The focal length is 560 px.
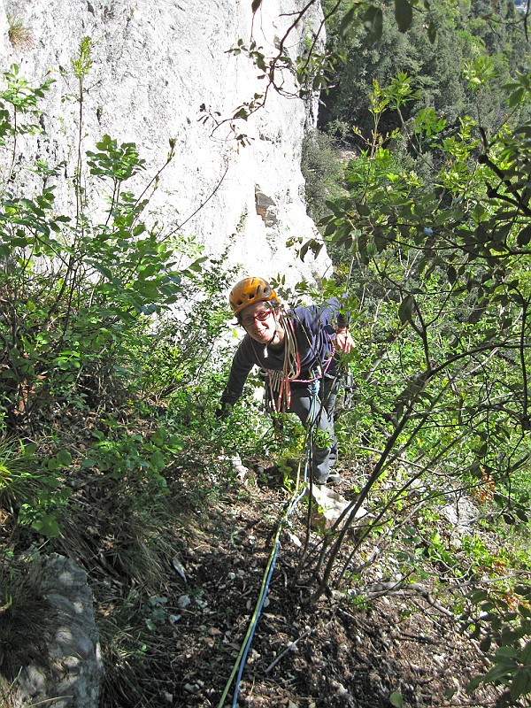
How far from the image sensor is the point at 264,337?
337cm

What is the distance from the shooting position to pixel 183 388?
11.5ft

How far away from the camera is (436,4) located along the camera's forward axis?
53.9 inches

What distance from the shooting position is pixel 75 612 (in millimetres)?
2020

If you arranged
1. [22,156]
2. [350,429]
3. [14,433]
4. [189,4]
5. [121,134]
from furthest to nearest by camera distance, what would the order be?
[189,4] > [121,134] > [22,156] > [350,429] > [14,433]

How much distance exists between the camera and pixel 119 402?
10.9ft

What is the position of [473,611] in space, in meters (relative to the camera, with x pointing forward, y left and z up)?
(2.96, -1.10, -1.36)

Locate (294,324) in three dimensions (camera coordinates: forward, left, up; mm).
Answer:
(3545, -183, 188)

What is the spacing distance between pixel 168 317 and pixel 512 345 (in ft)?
11.7

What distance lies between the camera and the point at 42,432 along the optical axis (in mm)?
2652

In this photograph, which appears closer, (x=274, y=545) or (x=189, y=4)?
(x=274, y=545)

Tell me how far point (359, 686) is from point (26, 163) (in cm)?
401

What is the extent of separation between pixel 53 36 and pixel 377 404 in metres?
4.24

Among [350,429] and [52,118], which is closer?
[350,429]

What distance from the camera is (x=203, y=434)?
120 inches

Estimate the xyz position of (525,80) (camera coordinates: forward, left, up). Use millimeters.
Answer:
(1337, -622, 654)

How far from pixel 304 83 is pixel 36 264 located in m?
2.57

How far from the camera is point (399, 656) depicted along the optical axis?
106 inches

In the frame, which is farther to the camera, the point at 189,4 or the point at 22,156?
the point at 189,4

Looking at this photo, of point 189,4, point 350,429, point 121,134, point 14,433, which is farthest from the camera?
point 189,4

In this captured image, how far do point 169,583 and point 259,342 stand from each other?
1.46 metres

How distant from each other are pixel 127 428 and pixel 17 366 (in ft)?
2.88

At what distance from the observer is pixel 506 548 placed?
3.98m
